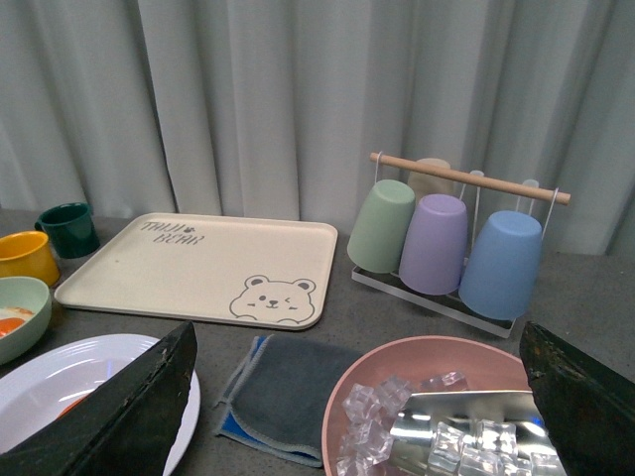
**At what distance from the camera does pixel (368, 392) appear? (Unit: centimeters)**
It's 32.7 cm away.

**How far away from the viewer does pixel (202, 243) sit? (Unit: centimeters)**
Approximately 68.4 cm.

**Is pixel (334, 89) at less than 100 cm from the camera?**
yes

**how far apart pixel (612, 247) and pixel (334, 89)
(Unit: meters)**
I'd say 0.544 m.

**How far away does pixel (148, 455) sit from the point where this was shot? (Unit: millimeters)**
Roughly 78 mm from the viewpoint.

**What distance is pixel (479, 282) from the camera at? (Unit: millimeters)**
438 mm, roughly.

